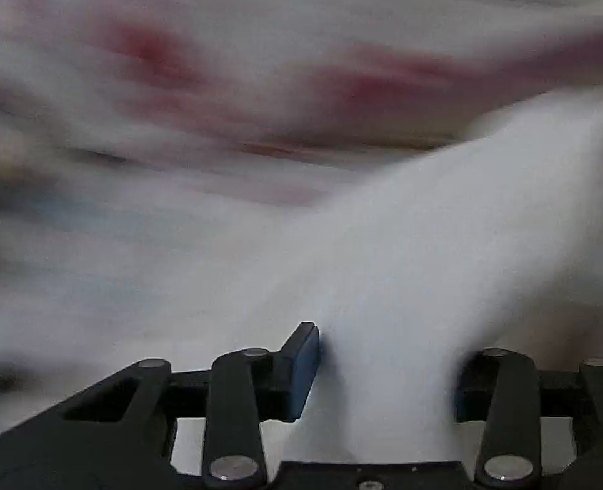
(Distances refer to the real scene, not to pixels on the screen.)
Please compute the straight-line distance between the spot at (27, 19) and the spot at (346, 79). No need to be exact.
28in
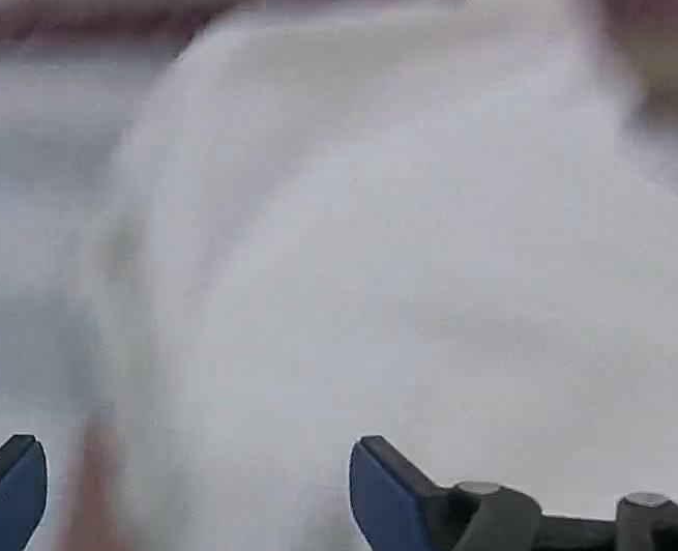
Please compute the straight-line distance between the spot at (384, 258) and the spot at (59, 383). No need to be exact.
5in
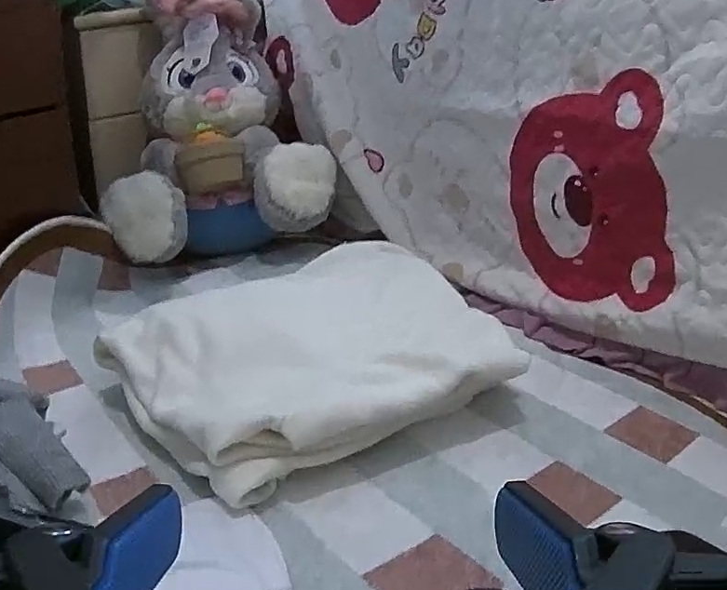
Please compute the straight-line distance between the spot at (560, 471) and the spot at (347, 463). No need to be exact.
7in
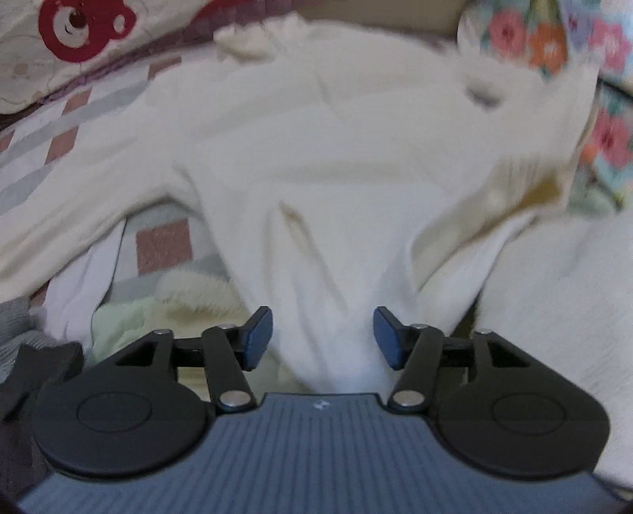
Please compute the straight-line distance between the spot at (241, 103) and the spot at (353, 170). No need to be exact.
8in
